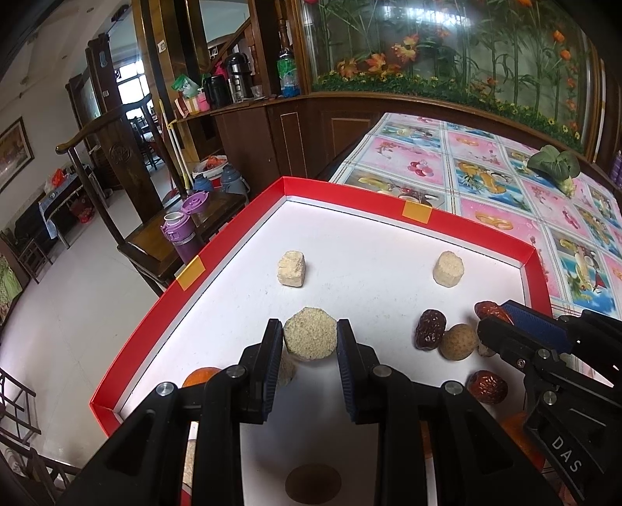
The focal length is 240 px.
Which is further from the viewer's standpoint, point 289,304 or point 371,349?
point 289,304

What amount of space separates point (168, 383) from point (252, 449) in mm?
68

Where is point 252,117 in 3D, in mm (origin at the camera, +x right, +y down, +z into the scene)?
(-345, -807, 1236)

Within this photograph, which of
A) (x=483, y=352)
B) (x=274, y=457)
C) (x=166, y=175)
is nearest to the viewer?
(x=274, y=457)

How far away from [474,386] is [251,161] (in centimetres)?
162.7

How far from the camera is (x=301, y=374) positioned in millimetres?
125

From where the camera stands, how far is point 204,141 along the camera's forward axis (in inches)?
67.79

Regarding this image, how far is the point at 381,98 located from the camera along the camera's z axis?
103.4 cm

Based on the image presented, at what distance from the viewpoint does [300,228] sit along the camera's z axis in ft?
0.71

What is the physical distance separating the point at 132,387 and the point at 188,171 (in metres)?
2.04

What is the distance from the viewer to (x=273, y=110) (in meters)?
1.20

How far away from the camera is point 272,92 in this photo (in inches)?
48.16

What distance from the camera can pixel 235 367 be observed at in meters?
0.08

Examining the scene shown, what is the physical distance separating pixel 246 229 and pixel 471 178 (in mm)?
328

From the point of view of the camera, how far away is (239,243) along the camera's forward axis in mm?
200

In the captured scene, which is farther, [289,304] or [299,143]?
[299,143]

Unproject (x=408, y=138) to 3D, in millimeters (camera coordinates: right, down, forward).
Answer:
(191, -227, 409)

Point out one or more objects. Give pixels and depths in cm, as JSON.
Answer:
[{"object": "red tray", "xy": [229, 230], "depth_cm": 18.8}, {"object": "beige cake", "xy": [309, 338], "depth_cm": 11.2}]
